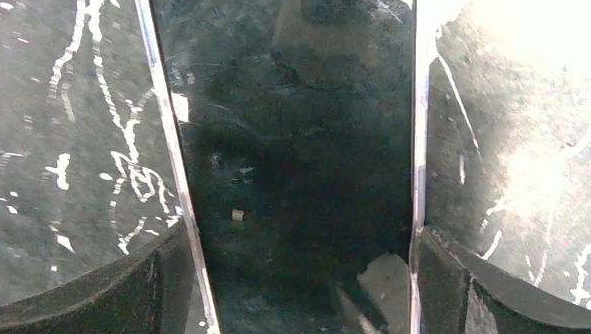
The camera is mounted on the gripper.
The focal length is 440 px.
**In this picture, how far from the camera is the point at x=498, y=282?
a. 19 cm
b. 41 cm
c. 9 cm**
c

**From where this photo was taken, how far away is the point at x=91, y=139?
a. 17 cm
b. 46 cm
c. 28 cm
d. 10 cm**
a

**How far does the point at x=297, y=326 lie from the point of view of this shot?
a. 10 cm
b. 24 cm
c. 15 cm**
c

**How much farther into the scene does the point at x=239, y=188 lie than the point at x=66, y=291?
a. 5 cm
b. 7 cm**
a

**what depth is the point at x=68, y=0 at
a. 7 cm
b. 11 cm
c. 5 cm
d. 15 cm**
d

